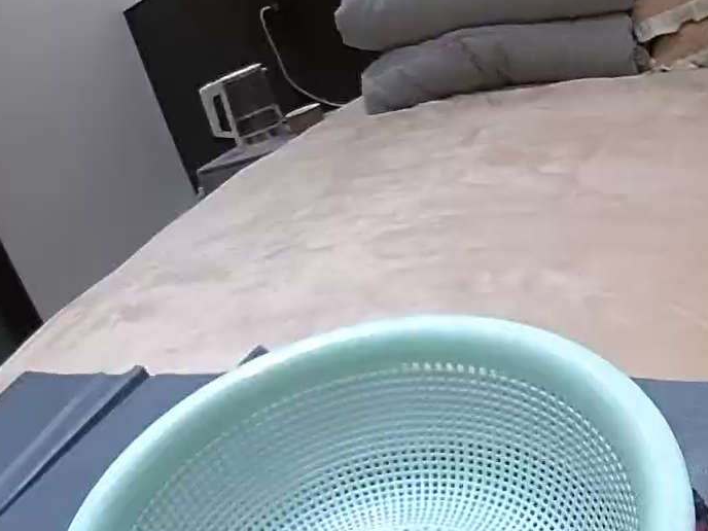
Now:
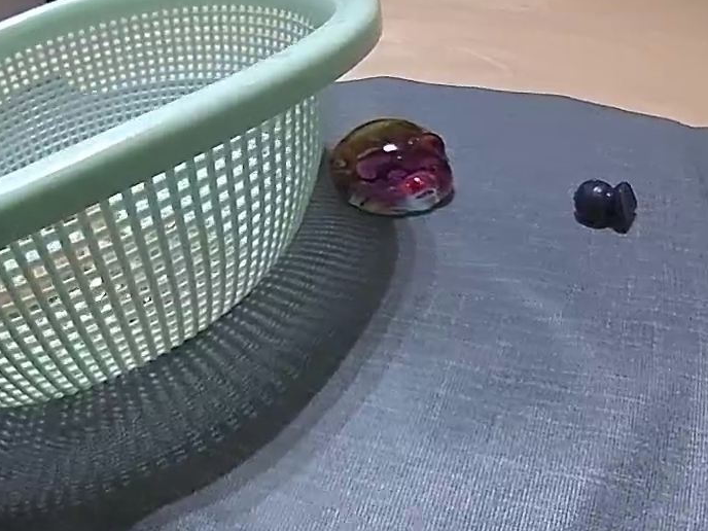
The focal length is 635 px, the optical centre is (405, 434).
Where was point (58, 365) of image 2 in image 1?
out of view
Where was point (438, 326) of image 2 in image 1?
out of view
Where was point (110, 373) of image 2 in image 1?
out of view
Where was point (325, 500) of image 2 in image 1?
out of view
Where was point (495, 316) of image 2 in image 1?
out of view
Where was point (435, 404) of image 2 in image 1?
out of view
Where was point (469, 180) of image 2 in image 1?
out of view
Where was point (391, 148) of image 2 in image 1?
hidden
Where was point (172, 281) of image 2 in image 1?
out of view
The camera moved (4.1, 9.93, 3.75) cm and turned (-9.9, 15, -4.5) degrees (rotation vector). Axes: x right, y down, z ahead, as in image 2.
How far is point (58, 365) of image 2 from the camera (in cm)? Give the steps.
In image 1: out of view, so can't triangulate
Depth by eye: about 13.7 cm
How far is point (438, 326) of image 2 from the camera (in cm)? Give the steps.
In image 1: out of view, so can't triangulate
Depth by eye: about 16.5 cm
